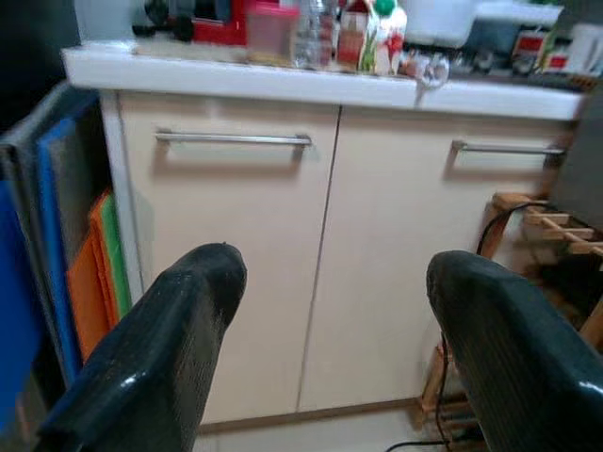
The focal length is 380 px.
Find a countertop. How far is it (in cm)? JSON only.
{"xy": [236, 79], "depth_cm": 46.9}
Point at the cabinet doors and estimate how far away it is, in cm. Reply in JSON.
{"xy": [240, 202], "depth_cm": 56.0}
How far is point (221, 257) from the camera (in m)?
0.090
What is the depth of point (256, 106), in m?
0.498
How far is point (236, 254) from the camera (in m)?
0.097
